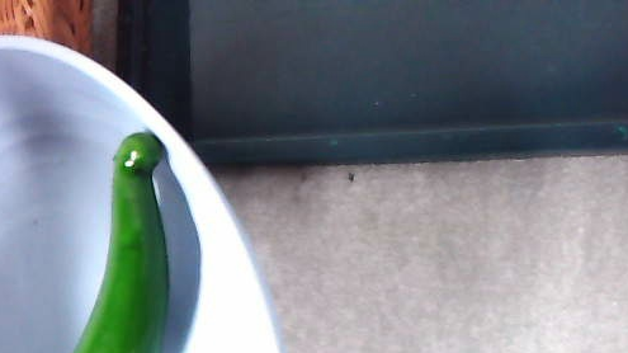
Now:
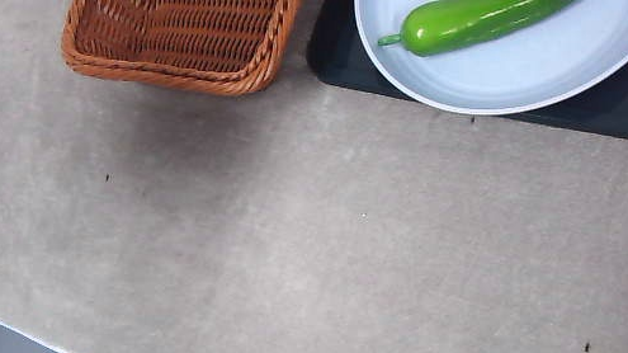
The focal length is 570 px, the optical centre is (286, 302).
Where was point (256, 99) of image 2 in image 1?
hidden
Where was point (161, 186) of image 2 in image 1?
hidden
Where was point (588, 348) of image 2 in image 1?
out of view
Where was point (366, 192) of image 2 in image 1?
hidden
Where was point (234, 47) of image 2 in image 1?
hidden
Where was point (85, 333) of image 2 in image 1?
out of view
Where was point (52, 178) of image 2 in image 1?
out of view
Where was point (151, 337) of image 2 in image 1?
out of view
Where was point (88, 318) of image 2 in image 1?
out of view
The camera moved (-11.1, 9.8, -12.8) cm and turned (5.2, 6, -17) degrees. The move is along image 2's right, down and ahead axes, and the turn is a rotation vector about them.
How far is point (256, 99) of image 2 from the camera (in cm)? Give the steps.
Match in image 1: hidden, so can't triangulate
Depth by eye ≈ 45.1 cm
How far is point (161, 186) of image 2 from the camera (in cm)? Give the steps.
Match in image 1: hidden, so can't triangulate
Depth by eye ≈ 47.0 cm
